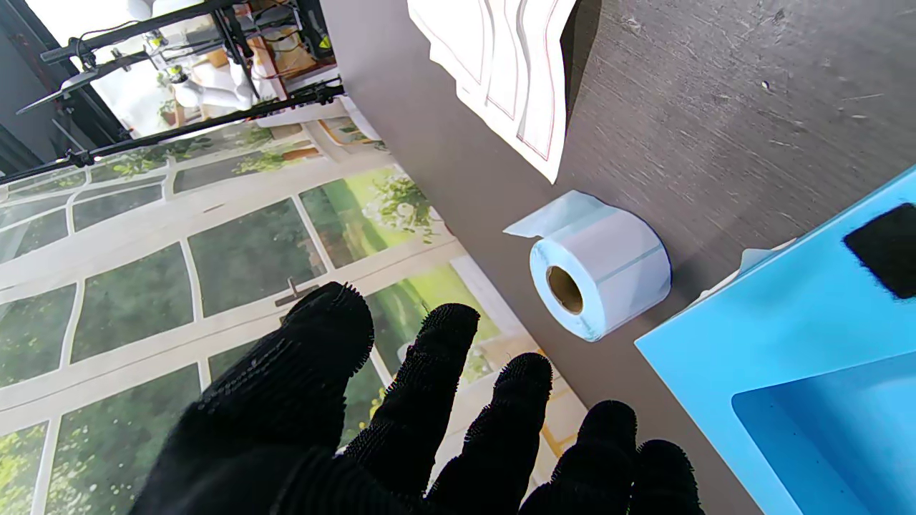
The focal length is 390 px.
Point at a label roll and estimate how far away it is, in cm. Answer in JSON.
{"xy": [600, 271], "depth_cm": 26.5}
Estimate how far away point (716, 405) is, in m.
0.209
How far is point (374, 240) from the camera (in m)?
0.670
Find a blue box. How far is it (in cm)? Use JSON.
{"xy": [772, 372], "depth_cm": 16.9}
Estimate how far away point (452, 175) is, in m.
0.568
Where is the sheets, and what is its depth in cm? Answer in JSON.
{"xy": [508, 65], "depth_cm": 33.0}
